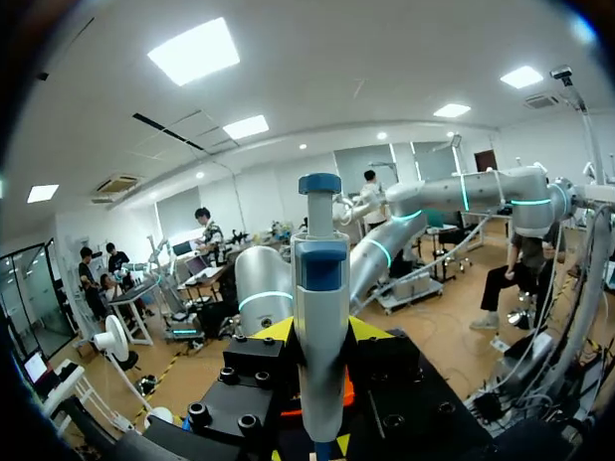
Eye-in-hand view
I need the actual distance from the spot at pixel (396, 131) to the spot at pixel (276, 240), not the on-screen one. (Unit: centimeters)
=> around 353 cm
In this image, is the spot at pixel (161, 360) over 80 cm away from the camera? Write 1 for yes and 0 for no.
=> 1
Tell me the distance between the camera and the spot at pixel (396, 131). (Unit: centimeters)
=> around 404 cm
